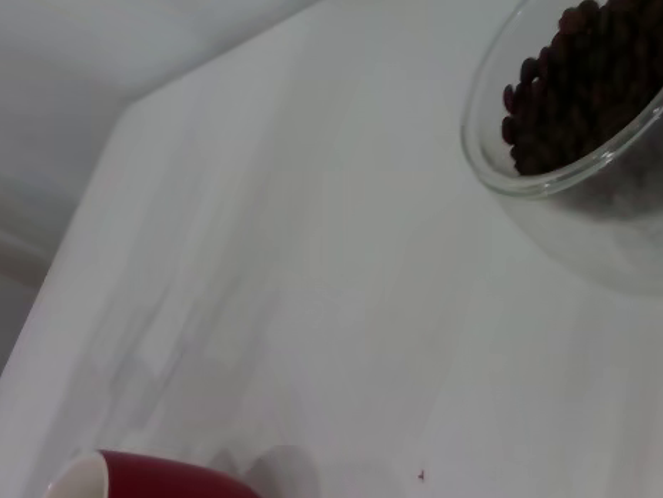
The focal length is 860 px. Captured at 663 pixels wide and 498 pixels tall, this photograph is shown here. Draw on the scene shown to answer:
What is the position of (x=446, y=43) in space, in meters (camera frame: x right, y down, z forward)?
(0.058, -0.103, 0.431)

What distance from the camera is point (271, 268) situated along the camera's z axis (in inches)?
18.87

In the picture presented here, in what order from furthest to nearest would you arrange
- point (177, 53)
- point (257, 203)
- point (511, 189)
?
point (177, 53) → point (257, 203) → point (511, 189)

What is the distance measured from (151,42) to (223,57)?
0.070 meters

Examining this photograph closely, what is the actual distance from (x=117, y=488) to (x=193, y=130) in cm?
40.6

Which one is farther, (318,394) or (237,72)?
(237,72)

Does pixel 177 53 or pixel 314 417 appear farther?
pixel 177 53

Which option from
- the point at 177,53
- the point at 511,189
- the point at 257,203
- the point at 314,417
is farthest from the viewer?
the point at 177,53

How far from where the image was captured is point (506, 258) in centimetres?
32.6

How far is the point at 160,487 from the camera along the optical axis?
13.62 inches

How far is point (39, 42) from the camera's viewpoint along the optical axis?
795 millimetres

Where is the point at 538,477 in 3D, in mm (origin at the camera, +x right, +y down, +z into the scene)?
(65, 72, 271)

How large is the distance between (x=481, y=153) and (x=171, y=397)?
12.66 inches

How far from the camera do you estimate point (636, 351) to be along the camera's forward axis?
0.856ft

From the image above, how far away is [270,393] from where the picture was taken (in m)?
0.425

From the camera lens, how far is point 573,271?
295 millimetres

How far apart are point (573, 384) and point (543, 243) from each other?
0.059m

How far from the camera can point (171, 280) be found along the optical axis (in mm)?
592

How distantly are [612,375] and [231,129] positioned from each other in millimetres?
412

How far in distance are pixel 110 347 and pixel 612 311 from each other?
1.431 ft

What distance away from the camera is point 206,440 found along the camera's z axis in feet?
1.499

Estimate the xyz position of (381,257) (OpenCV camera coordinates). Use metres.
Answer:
(0.023, 0.004, 0.395)

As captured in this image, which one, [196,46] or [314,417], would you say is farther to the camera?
[196,46]
